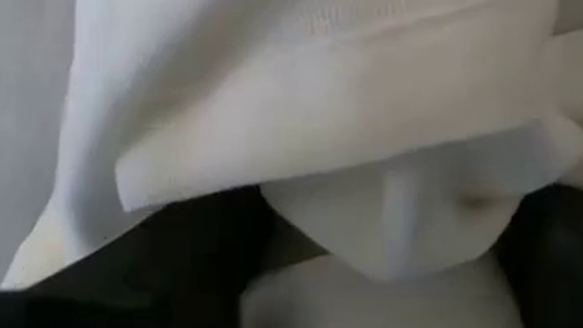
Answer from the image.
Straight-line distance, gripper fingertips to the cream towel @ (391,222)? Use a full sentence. The cream towel @ (391,222) is located 1.3 in from the end effector's fingertips.
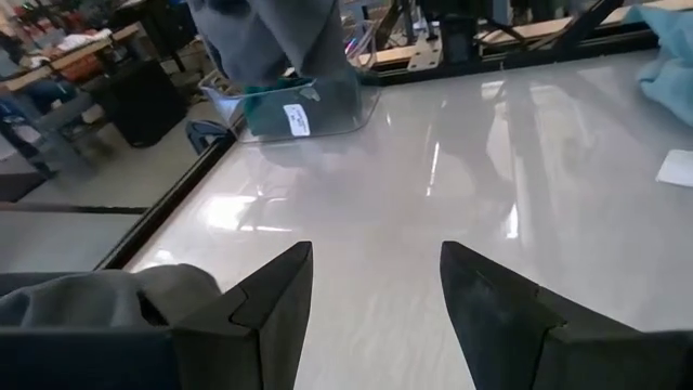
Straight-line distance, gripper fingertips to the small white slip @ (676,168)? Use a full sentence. The small white slip @ (676,168) is located 13.4 in from the end effector's fingertips.
